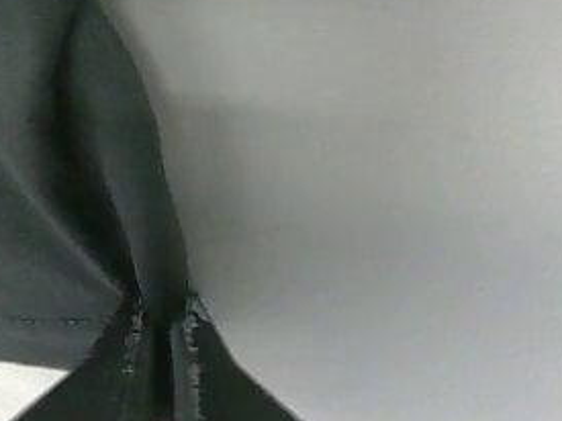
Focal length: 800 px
The surface at (90, 3) from the surface at (370, 328), distance?
Answer: About 70 mm
Guess how far the surface at (491, 131) is from the lens.
Answer: About 104 mm
which is nearer, the surface at (199, 72) or the surface at (370, 328)
Answer: The surface at (199, 72)
Find the distance between the surface at (205, 411) and the camera.
Answer: About 91 mm
what is distance of the surface at (90, 3) to the camera
Answer: About 105 mm
Tell me the distance between the camera and the surface at (417, 115).
Answer: About 105 mm
